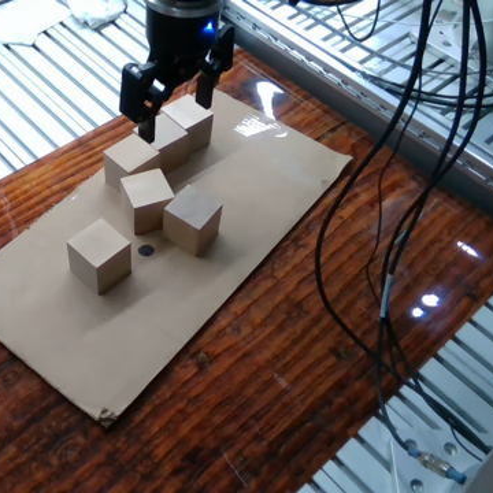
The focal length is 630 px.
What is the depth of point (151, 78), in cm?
68.7
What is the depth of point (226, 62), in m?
0.72
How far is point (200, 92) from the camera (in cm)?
75.4
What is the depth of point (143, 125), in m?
0.70
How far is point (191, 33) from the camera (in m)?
0.61
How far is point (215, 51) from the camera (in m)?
0.73
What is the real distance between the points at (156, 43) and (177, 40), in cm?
2.5
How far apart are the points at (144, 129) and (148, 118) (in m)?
0.01
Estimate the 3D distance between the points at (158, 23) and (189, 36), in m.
0.03
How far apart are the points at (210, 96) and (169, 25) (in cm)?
14.7
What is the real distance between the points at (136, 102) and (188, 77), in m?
0.07
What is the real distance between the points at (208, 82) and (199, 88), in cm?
2.1
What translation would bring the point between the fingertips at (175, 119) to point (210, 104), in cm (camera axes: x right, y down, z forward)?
4.1, -2.0, 1.0
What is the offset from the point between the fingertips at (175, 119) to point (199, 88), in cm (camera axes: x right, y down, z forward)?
2.8, -3.9, 0.7
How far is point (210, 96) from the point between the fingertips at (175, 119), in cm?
4.8
